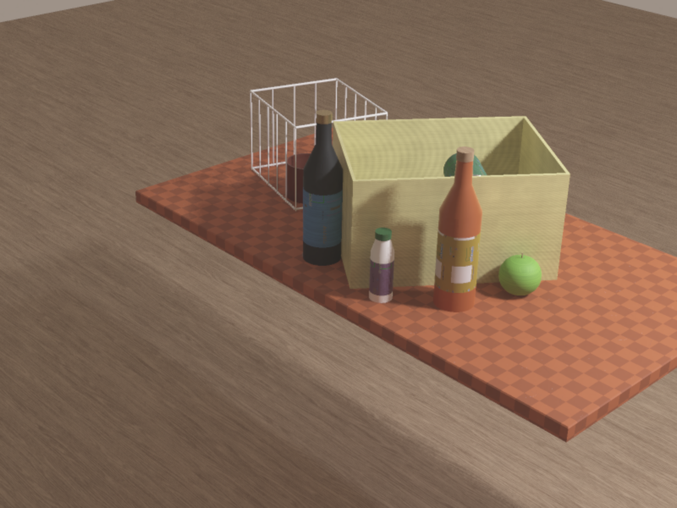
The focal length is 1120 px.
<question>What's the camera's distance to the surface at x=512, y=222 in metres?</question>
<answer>2.07 m.</answer>
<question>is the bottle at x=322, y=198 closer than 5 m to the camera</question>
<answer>Yes.</answer>
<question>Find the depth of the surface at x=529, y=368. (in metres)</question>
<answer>1.87 m.</answer>
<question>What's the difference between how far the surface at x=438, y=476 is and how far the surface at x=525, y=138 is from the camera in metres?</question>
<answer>0.53 m.</answer>
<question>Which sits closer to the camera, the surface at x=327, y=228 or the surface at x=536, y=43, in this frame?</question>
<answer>The surface at x=327, y=228.</answer>
